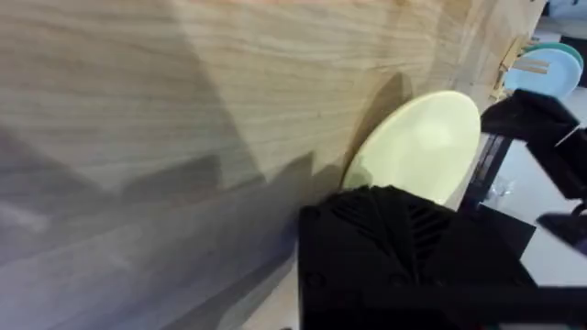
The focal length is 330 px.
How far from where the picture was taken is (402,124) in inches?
7.69

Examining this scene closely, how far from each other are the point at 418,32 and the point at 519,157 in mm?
2783

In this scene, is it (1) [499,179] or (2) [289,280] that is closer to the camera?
(2) [289,280]

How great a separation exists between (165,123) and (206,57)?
0.02 metres

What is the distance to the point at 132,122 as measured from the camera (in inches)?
3.02

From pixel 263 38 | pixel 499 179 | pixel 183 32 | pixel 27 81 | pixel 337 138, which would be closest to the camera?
pixel 27 81

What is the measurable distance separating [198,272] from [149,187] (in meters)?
0.04

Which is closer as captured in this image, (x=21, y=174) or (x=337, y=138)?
(x=21, y=174)

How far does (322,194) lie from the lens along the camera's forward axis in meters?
0.19

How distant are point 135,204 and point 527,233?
2649mm

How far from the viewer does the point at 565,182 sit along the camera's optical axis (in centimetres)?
31.3

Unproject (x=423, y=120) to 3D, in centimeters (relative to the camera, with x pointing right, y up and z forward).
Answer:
(8.0, 2.9, 20.1)

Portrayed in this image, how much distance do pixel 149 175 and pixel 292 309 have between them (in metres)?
0.16

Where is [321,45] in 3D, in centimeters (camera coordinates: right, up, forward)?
(1.2, 4.6, 12.6)

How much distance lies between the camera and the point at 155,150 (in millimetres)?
84

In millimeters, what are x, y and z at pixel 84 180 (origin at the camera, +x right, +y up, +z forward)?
(-45, -3, 73)

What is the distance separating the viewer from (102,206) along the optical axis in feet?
0.26

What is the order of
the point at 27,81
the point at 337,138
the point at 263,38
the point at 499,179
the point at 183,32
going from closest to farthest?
the point at 27,81
the point at 183,32
the point at 263,38
the point at 337,138
the point at 499,179

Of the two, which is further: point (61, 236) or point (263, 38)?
point (263, 38)

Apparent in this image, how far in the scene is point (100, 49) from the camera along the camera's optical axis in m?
0.07

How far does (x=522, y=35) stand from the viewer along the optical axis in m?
0.67

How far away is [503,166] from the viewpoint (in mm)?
2527
